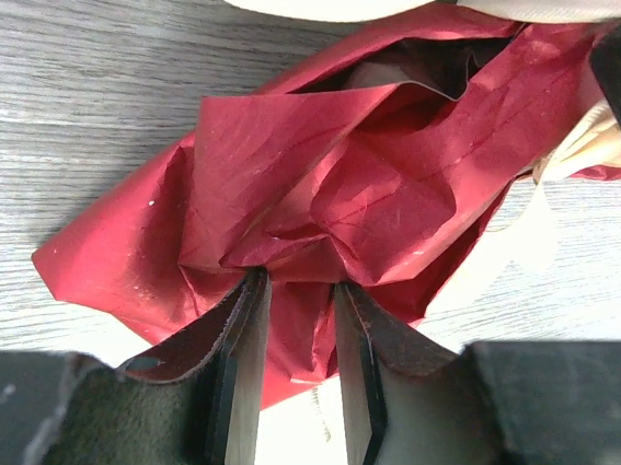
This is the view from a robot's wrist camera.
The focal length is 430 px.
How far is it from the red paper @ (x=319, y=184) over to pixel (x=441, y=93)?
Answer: 4.1 cm
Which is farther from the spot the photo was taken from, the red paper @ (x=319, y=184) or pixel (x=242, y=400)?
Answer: the red paper @ (x=319, y=184)
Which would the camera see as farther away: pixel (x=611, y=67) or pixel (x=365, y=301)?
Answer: pixel (x=365, y=301)
